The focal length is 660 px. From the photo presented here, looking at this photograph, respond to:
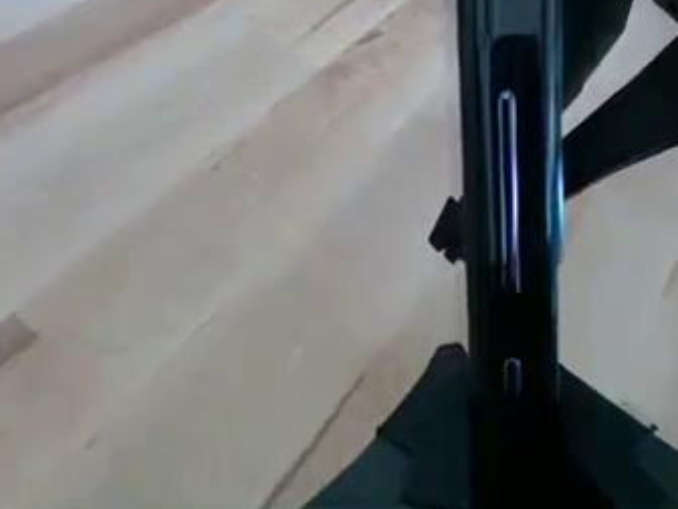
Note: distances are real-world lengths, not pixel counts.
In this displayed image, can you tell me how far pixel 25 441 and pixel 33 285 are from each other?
4.6 centimetres

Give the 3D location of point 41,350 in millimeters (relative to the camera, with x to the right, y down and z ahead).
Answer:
(-80, 27, 193)

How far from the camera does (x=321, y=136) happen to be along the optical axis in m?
0.252

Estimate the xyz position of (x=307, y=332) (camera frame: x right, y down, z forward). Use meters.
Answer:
(-0.009, 0.024, 0.208)

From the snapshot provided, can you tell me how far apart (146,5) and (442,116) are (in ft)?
0.408

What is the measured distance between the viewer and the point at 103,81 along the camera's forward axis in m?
0.248

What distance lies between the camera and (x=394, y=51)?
287 millimetres

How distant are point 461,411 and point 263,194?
164mm

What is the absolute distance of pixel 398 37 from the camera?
0.962 feet

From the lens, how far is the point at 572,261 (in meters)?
0.241

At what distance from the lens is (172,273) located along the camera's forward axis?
21.2 cm

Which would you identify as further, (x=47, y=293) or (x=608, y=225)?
(x=608, y=225)

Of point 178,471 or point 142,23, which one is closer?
point 178,471

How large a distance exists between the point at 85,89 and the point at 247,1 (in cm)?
8.0

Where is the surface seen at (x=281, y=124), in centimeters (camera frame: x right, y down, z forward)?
(-2.0, -4.8, 25.2)

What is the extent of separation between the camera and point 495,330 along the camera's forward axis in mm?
73

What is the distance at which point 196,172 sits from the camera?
23.3cm

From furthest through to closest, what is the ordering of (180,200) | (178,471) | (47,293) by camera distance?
(180,200) → (47,293) → (178,471)

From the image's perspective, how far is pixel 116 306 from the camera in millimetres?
203

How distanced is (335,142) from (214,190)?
51 millimetres

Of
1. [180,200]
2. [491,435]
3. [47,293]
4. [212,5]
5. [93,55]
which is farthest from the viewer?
[212,5]

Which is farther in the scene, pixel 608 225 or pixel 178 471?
pixel 608 225

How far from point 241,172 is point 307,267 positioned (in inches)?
1.71
